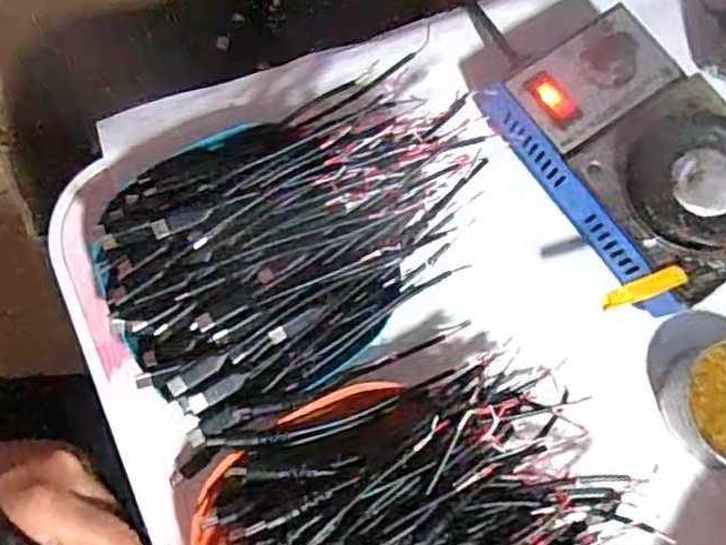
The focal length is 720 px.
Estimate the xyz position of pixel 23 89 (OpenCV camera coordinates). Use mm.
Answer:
(-364, -196, 737)

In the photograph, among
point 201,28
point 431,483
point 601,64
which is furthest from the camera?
point 201,28

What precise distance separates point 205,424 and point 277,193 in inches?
4.47

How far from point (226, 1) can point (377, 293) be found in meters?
0.50

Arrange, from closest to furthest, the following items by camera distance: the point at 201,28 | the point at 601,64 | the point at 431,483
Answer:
the point at 431,483
the point at 601,64
the point at 201,28

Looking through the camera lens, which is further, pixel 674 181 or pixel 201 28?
pixel 201 28

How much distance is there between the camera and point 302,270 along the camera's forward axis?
348 mm

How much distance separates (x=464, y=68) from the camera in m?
0.43

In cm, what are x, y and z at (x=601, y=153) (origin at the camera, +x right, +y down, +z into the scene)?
(12.2, -6.2, 37.5)

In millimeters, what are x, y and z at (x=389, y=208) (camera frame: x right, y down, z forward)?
(12, -32, 352)

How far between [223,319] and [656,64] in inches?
10.50

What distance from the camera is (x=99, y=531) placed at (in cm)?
34.9

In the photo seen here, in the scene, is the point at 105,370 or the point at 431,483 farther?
the point at 105,370

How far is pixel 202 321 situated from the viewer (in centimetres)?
33.8

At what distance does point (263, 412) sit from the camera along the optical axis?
1.122 ft

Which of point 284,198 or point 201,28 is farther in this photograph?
point 201,28

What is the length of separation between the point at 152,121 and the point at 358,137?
0.14 m

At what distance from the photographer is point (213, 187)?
34.2cm

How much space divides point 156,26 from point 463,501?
0.60 meters

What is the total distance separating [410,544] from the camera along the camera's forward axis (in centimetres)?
31.8

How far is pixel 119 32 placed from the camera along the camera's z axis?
2.380ft

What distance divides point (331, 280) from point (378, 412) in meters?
0.07

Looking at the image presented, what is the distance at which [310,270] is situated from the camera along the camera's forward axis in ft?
1.15
